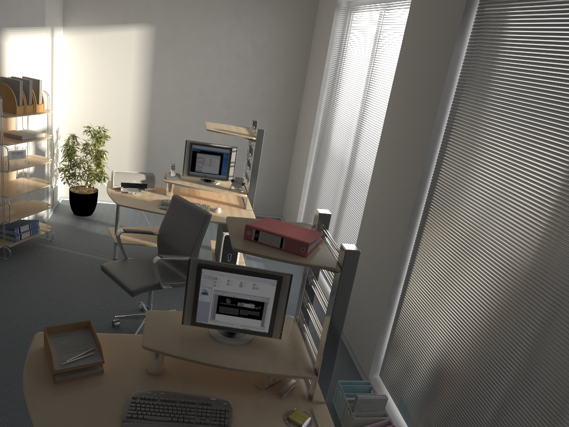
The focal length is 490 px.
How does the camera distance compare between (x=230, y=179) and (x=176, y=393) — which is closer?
(x=176, y=393)

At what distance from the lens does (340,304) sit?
7.44 feet

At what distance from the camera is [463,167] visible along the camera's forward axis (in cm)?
296

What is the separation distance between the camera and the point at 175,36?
238 inches

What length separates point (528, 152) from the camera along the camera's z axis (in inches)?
96.0

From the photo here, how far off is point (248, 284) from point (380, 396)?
55.7 inches

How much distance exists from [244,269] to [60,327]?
999 mm

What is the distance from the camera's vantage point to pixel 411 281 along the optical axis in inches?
136

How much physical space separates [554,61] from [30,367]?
2876 mm

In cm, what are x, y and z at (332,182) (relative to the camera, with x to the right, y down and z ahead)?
(51, -34, 530)

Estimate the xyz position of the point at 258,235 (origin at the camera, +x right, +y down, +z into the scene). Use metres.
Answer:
(-0.12, 0.10, 2.31)

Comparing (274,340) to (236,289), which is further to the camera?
(274,340)

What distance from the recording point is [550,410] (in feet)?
7.08

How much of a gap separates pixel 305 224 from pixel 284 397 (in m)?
0.89

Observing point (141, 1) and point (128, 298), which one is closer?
point (128, 298)

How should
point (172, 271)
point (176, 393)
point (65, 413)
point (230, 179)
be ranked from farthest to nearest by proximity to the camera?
point (230, 179) > point (172, 271) > point (176, 393) > point (65, 413)

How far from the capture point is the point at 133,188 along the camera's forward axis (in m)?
5.03

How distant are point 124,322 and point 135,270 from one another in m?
0.56

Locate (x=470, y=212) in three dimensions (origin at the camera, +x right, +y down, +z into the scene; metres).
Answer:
(1.08, 0.00, 2.85)

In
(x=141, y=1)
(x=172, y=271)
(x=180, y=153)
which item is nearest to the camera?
(x=172, y=271)

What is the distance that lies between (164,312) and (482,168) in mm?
1947

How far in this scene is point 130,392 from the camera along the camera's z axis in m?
2.30

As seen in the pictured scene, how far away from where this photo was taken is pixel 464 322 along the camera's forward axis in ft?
9.28
